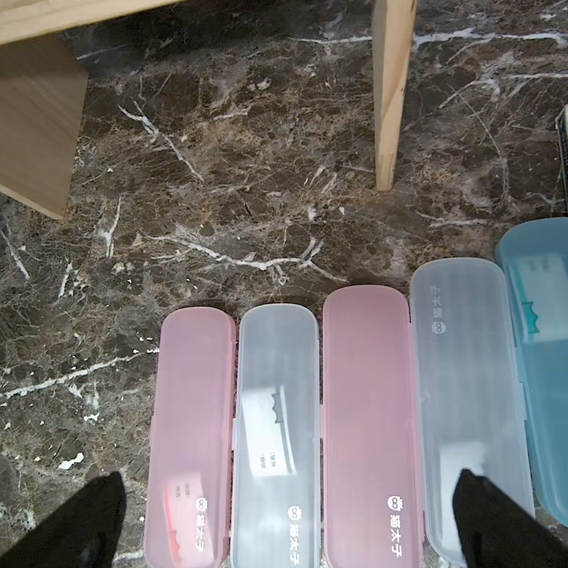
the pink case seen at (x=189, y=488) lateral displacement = 8.8 centimeters to the left
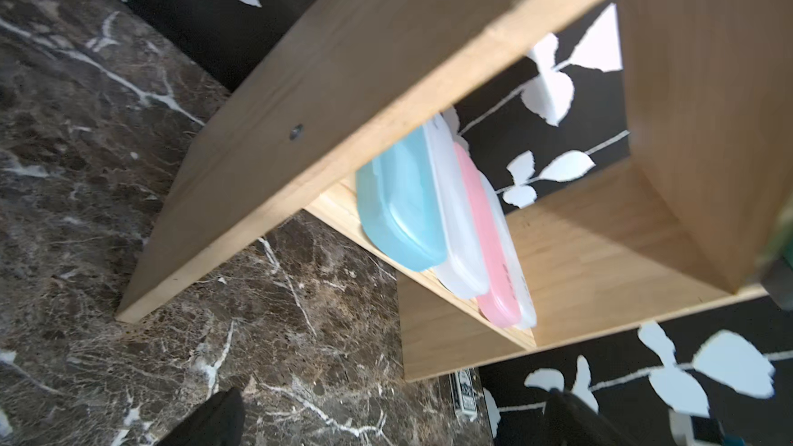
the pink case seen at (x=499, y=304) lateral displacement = 8.9 centimeters to the right
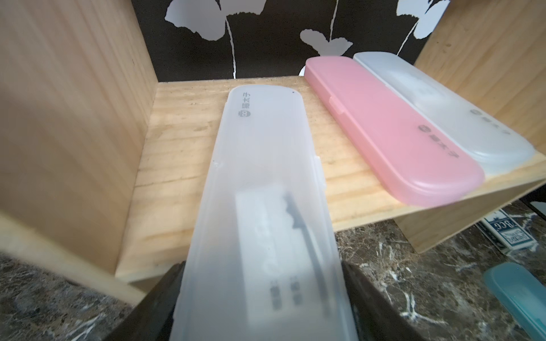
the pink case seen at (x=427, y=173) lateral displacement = 11.2 centimeters to the right
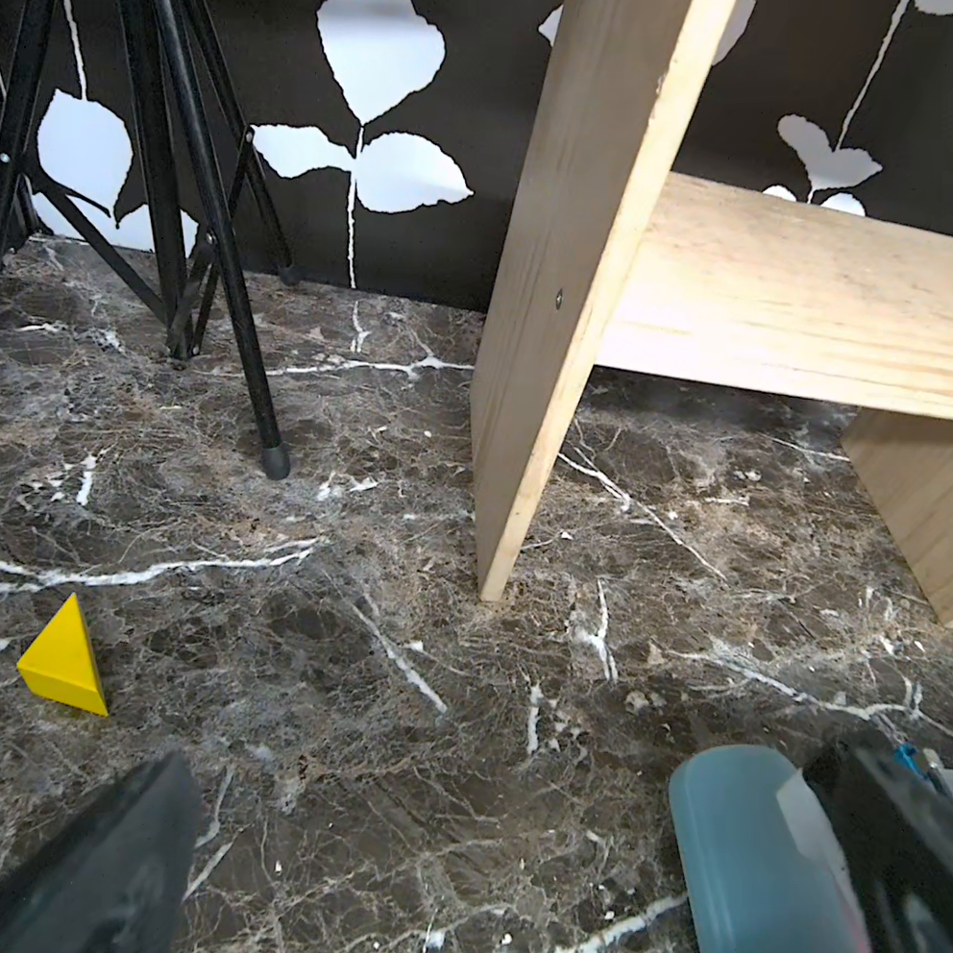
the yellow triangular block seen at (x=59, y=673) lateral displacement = 22.7 centimeters to the left
